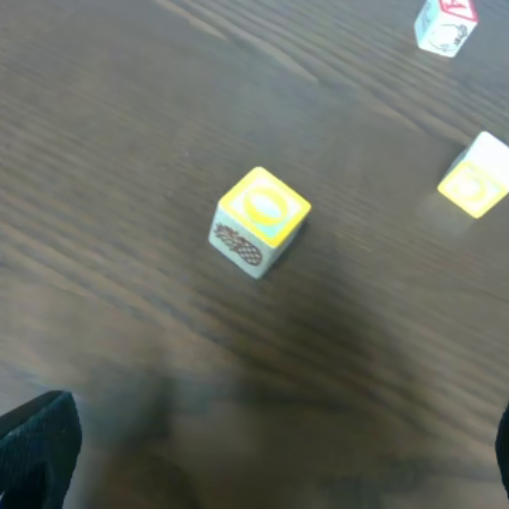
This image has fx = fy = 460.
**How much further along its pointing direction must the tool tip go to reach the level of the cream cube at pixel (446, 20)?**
Roughly 28.4cm.

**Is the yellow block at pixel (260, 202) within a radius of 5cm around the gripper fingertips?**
Nope.

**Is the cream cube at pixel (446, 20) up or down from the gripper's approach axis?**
Up.

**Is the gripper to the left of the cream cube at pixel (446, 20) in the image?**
Yep.

